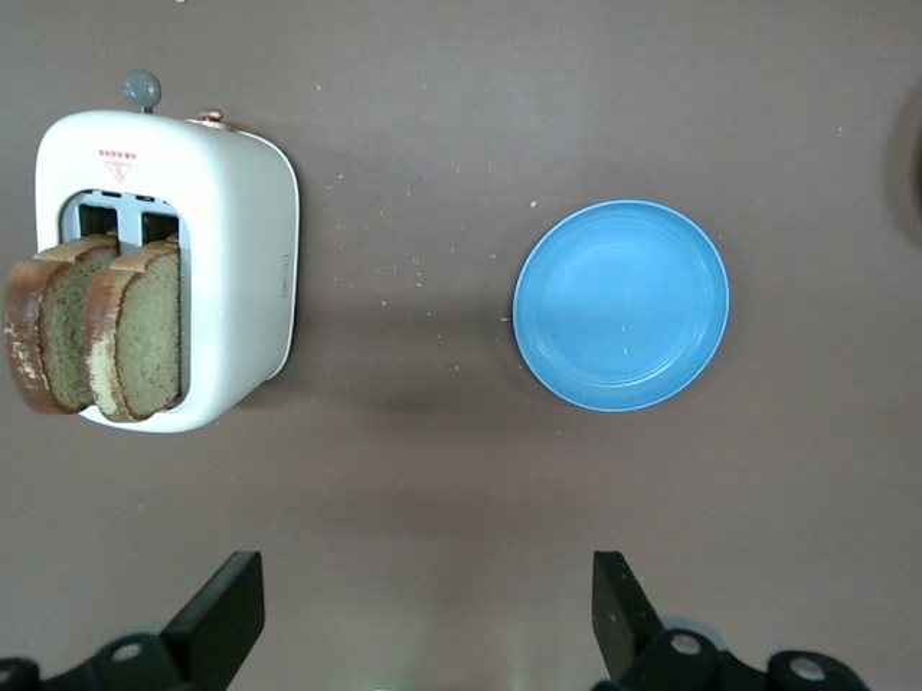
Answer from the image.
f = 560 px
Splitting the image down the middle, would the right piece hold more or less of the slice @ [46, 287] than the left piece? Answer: less
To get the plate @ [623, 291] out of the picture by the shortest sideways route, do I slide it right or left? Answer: right
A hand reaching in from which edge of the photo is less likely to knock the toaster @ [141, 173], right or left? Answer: right
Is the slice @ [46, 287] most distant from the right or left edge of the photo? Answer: right
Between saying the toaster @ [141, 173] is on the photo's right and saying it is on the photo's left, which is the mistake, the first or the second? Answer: the first
